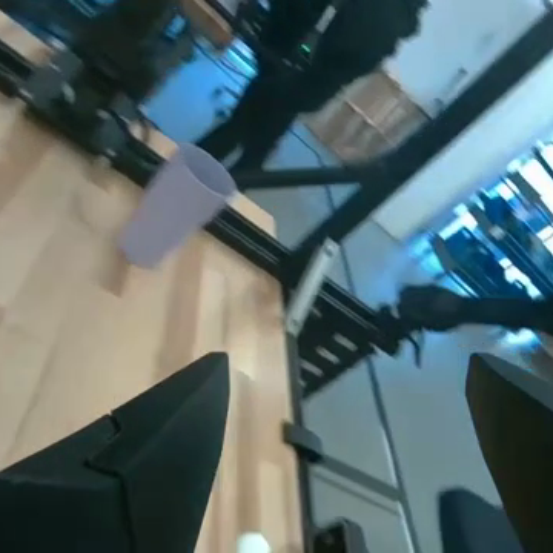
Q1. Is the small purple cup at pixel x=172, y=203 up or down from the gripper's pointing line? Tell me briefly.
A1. You'd move down.

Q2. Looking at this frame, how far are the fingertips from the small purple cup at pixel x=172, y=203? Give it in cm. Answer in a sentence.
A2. The distance separating the small purple cup at pixel x=172, y=203 from the fingertips is 44.3cm.

